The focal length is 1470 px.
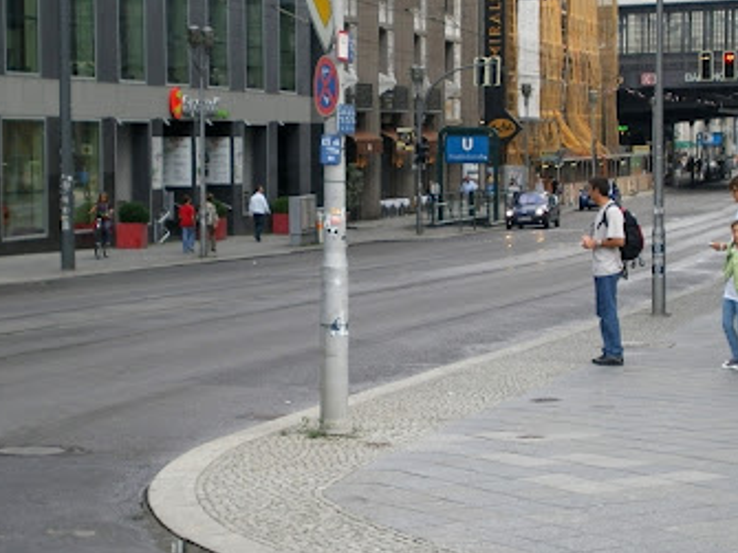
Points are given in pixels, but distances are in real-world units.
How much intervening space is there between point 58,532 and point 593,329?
41.2 feet

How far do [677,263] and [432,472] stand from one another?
28.6 meters

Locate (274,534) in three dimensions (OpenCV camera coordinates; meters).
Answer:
(-0.53, 1.44, 8.32)

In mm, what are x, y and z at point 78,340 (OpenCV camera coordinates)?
(-3745, 819, 19069)

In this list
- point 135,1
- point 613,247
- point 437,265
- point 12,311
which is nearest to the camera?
point 613,247

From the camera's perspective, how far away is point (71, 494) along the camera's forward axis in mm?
9628

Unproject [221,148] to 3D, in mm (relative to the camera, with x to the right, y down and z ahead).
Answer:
(-5338, -4622, 53156)

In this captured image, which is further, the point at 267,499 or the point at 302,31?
the point at 302,31

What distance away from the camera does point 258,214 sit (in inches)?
1891

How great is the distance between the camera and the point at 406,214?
71688 millimetres

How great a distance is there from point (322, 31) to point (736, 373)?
6.14 m

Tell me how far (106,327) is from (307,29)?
39892 mm

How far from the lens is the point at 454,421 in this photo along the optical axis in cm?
1196

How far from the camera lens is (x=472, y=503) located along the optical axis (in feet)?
29.4

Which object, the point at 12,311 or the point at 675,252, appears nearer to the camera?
the point at 12,311

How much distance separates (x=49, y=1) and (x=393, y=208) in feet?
101

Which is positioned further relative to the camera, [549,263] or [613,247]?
[549,263]

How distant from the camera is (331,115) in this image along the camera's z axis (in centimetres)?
1168

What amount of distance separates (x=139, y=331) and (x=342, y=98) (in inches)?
365

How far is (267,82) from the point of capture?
5582 centimetres

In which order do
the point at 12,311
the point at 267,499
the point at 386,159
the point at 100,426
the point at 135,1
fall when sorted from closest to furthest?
1. the point at 267,499
2. the point at 100,426
3. the point at 12,311
4. the point at 135,1
5. the point at 386,159

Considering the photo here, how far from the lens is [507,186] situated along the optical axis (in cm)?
7927

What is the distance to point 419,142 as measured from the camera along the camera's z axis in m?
56.1
